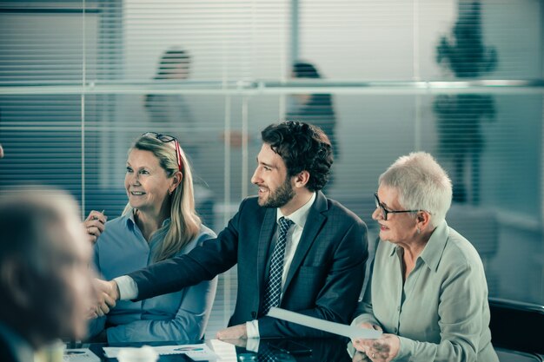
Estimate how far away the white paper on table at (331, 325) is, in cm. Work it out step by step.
Endpoints: (267, 313), (379, 338)
True span ≈ 35.9 cm
Span in the image = √((379 - 267)² + (338 - 313)²) = 115 px
Focal length ≈ 780 px
Depth = focal length · true span / span in the image = 780 · 35.9 / 115 = 243.5 cm
